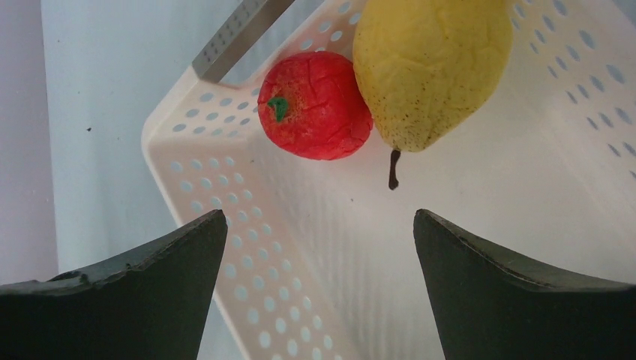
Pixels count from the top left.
* **deeper object, point (414, 259) vs point (445, 114):** point (414, 259)
* **point (172, 42) distance from viewpoint (millimeters):** 292
* **point (324, 315) depth from viewpoint (millimeters):** 232
* **distance camera to point (478, 155) (millimeters):** 185
* **point (213, 324) or point (106, 234) in front:** point (213, 324)
* **point (414, 259) to point (324, 315) straight line (millimeters):** 78
